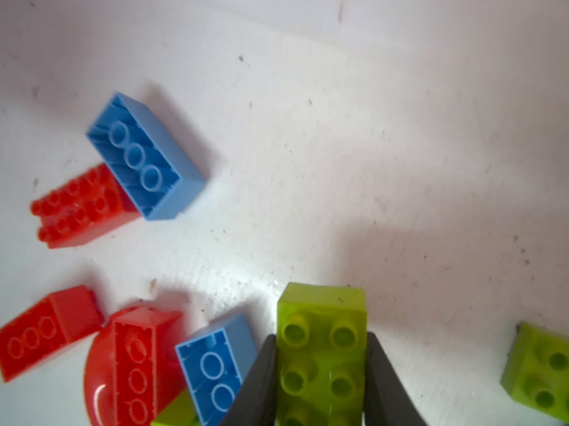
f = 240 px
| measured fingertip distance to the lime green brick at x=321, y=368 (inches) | 0.6 |
